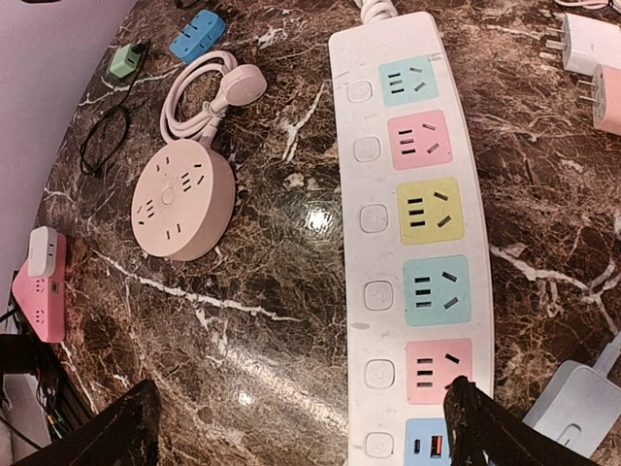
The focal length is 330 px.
The straight-line distance between the coloured sockets located at (429, 208) and the spot at (515, 151) is 0.078 metres.
Looking through the camera, the coloured sockets located at (429, 208) is about 0.165 metres away.
Out of the spot at (199, 302) and the spot at (101, 215), the one further from the camera is the spot at (101, 215).
From the lens, the spot at (348, 183) is about 0.188 metres away.
For the spot at (106, 153) versus the spot at (482, 384), the deeper object is the spot at (106, 153).
